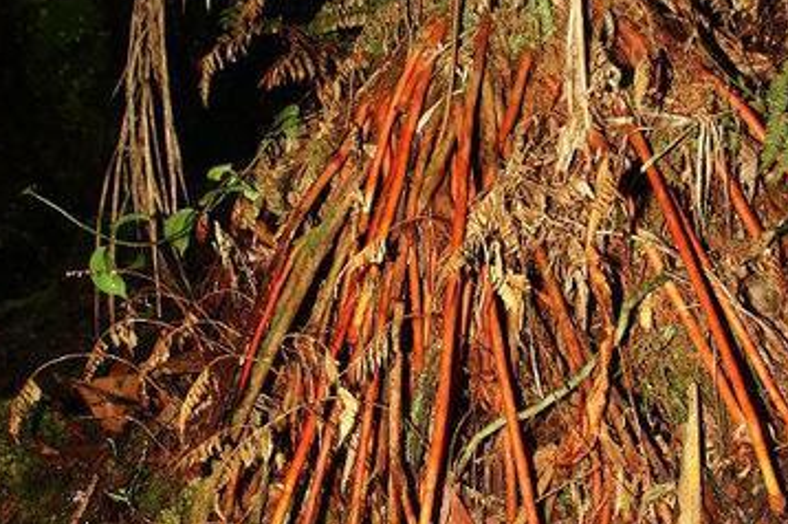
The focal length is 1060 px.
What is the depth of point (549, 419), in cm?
139.9
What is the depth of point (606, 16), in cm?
145.8
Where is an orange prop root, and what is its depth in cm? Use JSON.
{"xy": [712, 320], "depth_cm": 134.8}
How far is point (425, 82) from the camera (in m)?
1.534
